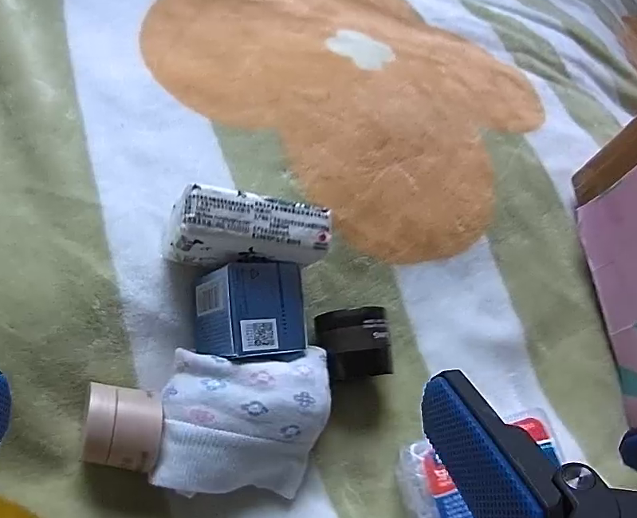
Between the spot at pixel (479, 95) and the spot at pixel (147, 92), the lens is nearest to the spot at pixel (147, 92).
Seen from the camera, the spot at pixel (382, 5) lies at a depth of 0.360 meters.
Of the spot at pixel (198, 395) and the spot at pixel (410, 372), the more remote from the camera is the spot at pixel (410, 372).
The distance of the spot at pixel (147, 92) from the spot at pixel (198, 395) is about 0.171 meters.
The spot at pixel (33, 156) lies at roughly 0.209 meters from the camera.
